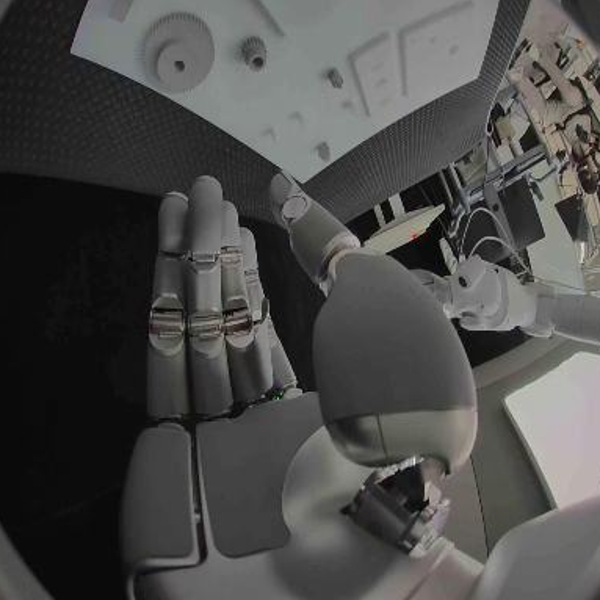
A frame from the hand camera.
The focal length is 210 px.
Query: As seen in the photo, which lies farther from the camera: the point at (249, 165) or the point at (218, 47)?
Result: The point at (249, 165)
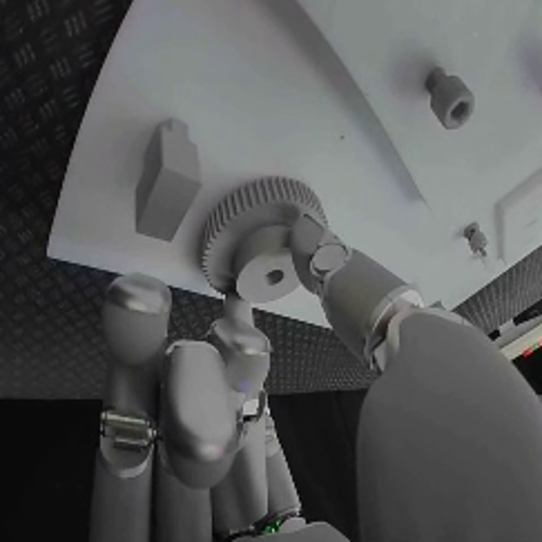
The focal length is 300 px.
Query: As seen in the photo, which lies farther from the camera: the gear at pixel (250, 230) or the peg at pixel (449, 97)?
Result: The gear
